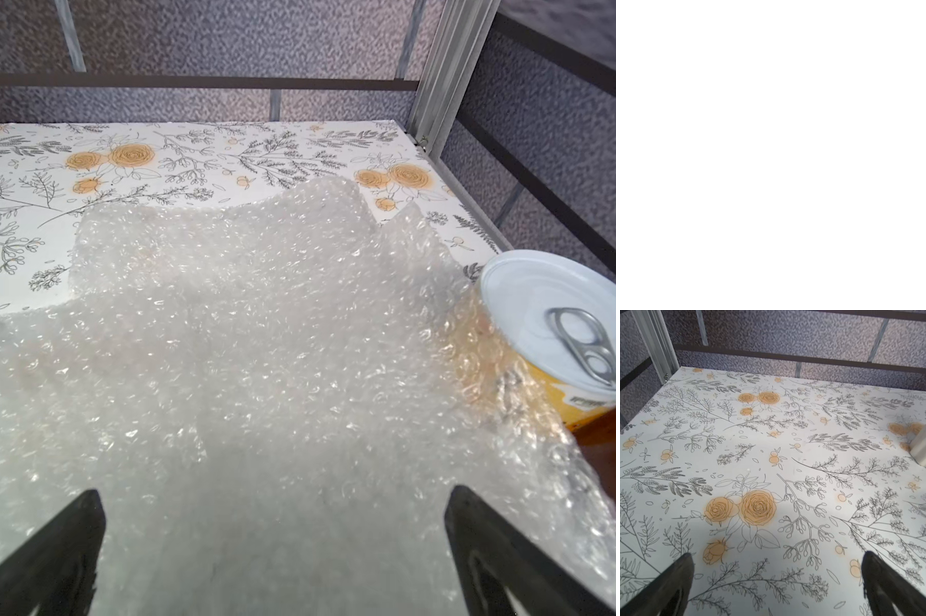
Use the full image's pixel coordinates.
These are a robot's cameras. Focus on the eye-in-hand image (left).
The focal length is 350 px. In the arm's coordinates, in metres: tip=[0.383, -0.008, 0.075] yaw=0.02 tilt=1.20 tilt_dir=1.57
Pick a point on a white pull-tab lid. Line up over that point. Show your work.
White pull-tab lid: at (573, 330)
Where the gripper would land: (266, 545)
Error right in the picture ~ 0.130 m
Error up in the picture ~ 0.070 m
Picture right, in the arm's axes = (cos(yaw), sin(yaw)) = (cos(0.02), sin(0.02)) = (1.000, 0.020)
Picture up, in the arm's axes = (-sin(yaw), cos(yaw)) = (-0.020, 1.000)
Move = error right * picture right + error up * picture up = 0.130 * (1.000, 0.020) + 0.070 * (-0.020, 1.000) = (0.129, 0.073) m
Goal = tip + move = (0.383, -0.008) + (0.129, 0.073) = (0.512, 0.065) m
Length of the move = sqrt(0.129**2 + 0.073**2) = 0.148 m
Lined up already (within 0.02 m)? 0.148 >= 0.02, so no
